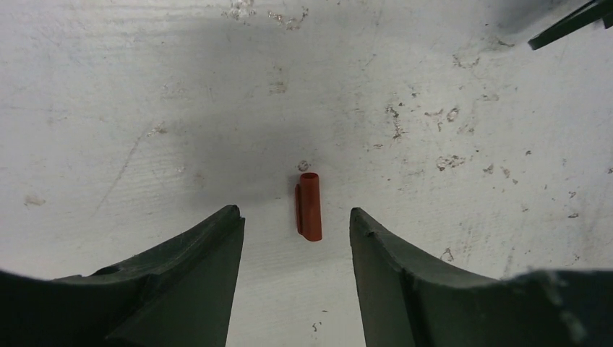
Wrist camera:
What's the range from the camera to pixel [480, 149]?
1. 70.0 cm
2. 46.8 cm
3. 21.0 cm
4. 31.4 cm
3
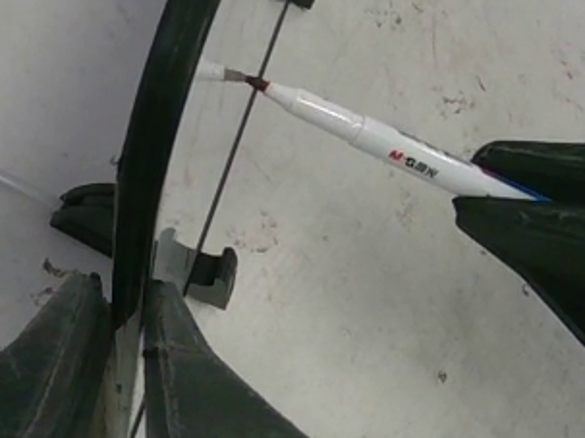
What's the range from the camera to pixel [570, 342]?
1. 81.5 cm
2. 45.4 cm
2
